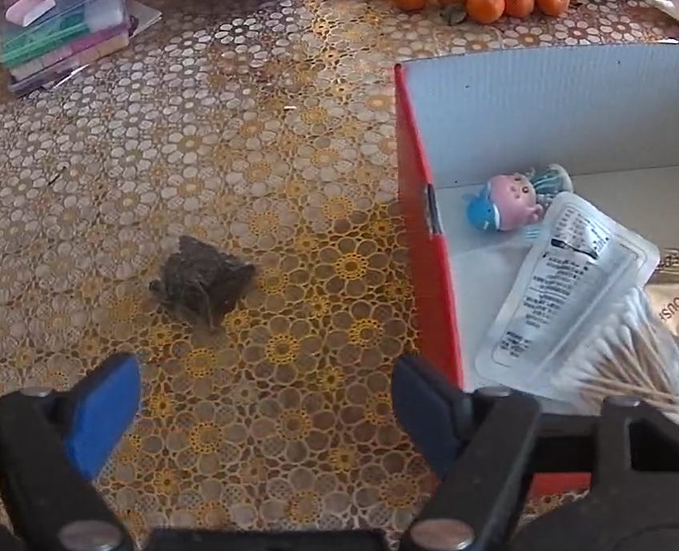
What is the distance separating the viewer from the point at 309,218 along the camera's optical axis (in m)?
0.389

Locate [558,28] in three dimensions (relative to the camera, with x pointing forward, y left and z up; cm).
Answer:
(47.5, -20.1, 21.4)

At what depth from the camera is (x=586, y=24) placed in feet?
1.562

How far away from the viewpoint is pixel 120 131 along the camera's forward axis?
45.6cm

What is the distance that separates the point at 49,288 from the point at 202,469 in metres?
0.175

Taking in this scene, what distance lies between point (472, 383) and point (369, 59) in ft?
0.937

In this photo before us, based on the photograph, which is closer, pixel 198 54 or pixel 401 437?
pixel 401 437

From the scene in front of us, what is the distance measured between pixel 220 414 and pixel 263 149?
200 millimetres

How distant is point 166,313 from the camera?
361 millimetres

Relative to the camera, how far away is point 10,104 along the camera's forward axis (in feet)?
1.644

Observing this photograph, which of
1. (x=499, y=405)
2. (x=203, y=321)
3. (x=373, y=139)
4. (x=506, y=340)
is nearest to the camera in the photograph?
(x=499, y=405)

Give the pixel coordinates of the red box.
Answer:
(431, 256)

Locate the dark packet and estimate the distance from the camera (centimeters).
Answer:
[203, 284], 33.8 centimeters

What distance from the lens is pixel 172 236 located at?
1.290 feet

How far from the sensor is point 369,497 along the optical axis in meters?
0.292

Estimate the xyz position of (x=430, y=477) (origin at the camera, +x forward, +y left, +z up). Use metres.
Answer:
(0.294, -0.048, -0.104)

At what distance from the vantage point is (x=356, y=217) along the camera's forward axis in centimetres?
38.6

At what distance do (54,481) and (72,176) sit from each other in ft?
1.394

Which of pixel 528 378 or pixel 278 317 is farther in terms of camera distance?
pixel 278 317
